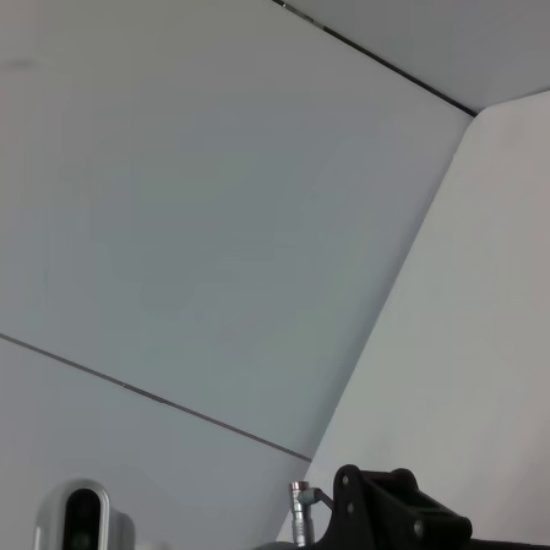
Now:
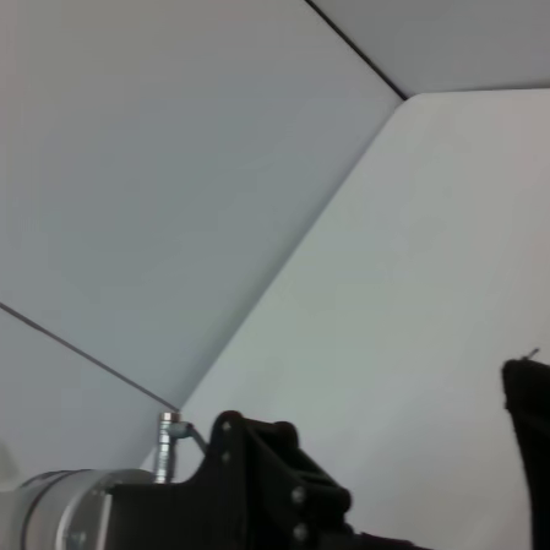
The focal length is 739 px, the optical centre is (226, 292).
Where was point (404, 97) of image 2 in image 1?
[474, 114]
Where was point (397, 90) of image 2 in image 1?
[466, 109]
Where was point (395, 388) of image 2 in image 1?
[518, 399]
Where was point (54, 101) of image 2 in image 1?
[143, 193]
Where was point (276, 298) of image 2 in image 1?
[385, 333]
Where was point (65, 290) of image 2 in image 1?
[184, 363]
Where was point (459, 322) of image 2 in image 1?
out of view
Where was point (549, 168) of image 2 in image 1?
out of view
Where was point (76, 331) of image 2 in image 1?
[201, 399]
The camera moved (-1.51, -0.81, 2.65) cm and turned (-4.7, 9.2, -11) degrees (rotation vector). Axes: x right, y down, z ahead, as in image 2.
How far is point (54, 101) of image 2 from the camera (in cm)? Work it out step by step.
In image 1: (143, 193)
Lens distortion: small
With the camera's turn undone = (143, 193) rotated by (4.7, -9.2, 11) degrees = (46, 100)
Parallax in x = 46 - 54 = -8 px, too small to triangulate
Estimated depth ≈ 66.0 cm
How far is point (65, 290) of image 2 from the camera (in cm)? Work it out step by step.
In image 1: (184, 363)
Lens distortion: small
With the camera's turn undone = (184, 363) rotated by (4.7, -9.2, 11) degrees = (57, 282)
Parallax in x = 57 - 65 = -8 px, too small to triangulate
Estimated depth ≈ 70.6 cm
